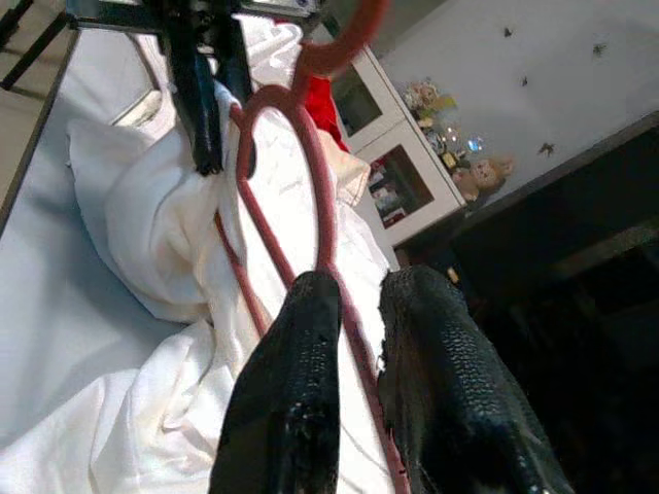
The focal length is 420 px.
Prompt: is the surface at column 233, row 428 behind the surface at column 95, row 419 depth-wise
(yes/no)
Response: no

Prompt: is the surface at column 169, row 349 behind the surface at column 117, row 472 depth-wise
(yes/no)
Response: yes

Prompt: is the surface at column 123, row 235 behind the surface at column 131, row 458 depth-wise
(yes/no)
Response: yes

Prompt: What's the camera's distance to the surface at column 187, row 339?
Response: around 10.1 inches

